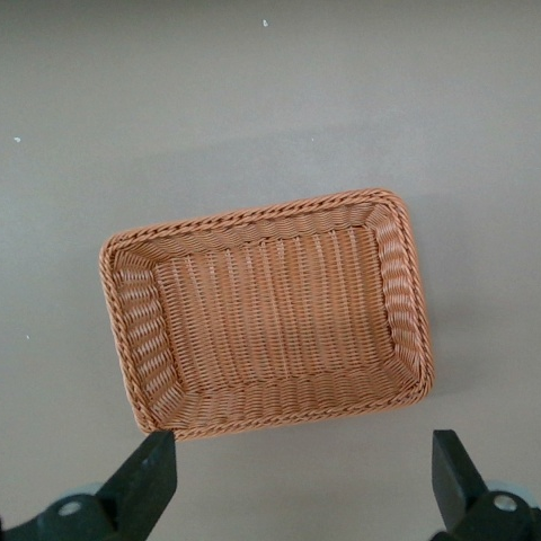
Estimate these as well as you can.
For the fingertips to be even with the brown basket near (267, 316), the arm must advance 37.7 cm.
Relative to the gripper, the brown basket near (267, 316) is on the left.
